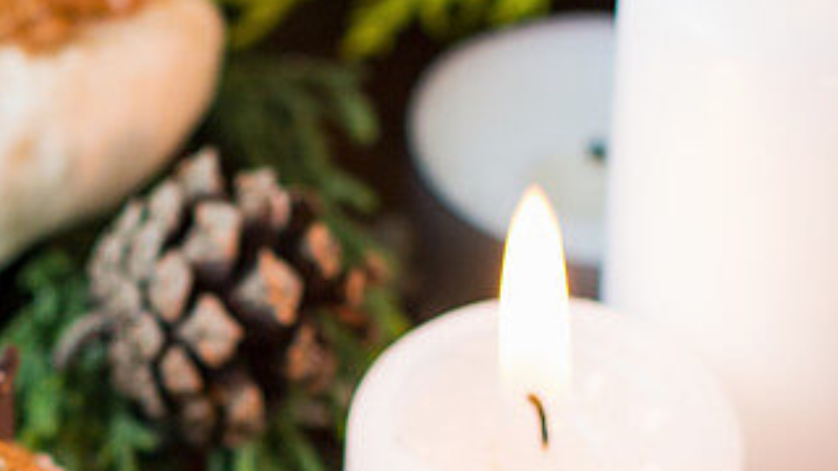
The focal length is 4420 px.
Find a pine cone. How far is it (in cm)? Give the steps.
Pixel: (218, 299)
Edge pixels: (140, 412), (297, 194)
Span in pixels = sqrt((297 - 140)^2 + (412 - 194)^2) = 269 px
Physical span: about 3.5 cm
Depth = focal length * physical span / span in pixels = 4420 * 3.5 / 269 = 57.5 cm
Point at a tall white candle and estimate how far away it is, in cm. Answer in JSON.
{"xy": [813, 142], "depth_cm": 54.2}
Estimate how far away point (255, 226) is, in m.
0.575
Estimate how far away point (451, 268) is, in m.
0.633
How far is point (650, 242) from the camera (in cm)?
56.3
